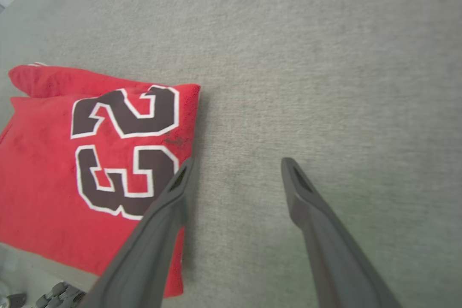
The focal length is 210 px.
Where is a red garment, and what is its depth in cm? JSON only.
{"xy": [74, 171], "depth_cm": 14.8}
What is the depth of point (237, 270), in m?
0.129
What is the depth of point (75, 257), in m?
0.147
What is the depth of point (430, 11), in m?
0.121
